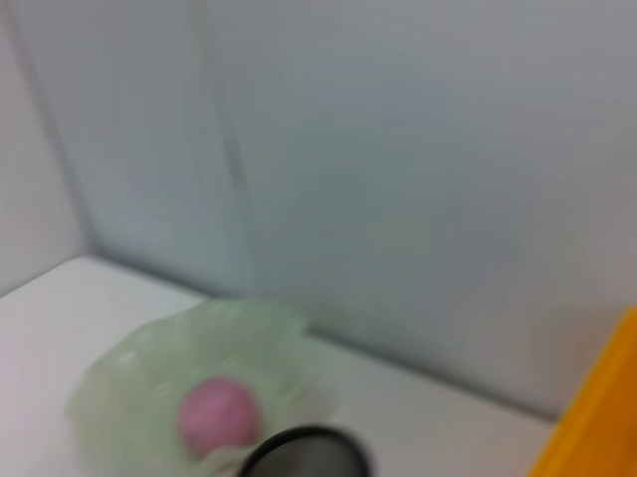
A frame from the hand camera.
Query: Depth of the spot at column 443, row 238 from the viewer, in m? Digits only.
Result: 0.479
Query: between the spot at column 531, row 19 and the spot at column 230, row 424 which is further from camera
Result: spot at column 230, row 424
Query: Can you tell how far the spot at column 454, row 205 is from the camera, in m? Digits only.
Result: 0.458
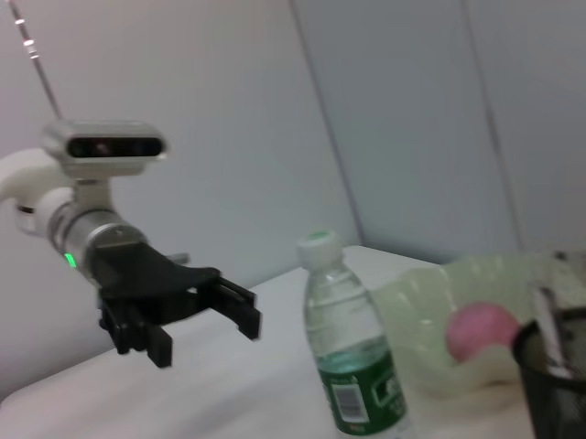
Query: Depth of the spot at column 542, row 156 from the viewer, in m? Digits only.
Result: 0.574
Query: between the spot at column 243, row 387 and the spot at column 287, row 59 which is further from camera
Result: spot at column 287, row 59
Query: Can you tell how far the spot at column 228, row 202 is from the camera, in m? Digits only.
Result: 0.915
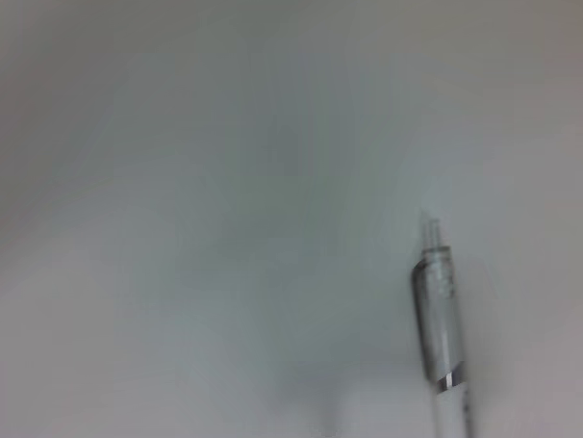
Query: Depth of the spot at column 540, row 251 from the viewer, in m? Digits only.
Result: 0.226
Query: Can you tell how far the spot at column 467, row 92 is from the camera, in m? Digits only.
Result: 0.238
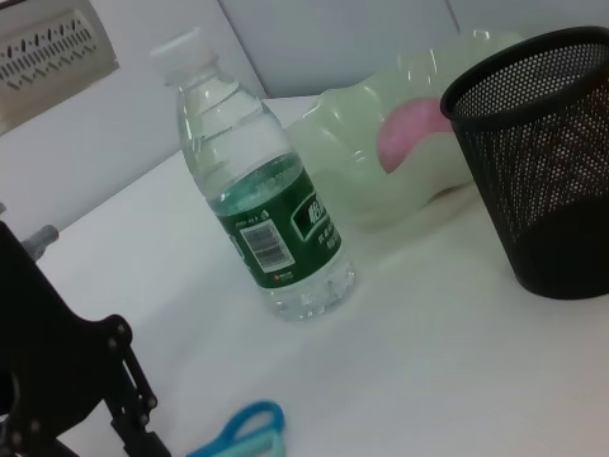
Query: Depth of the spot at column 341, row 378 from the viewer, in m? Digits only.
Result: 0.400
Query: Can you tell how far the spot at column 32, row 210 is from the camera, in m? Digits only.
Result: 0.899
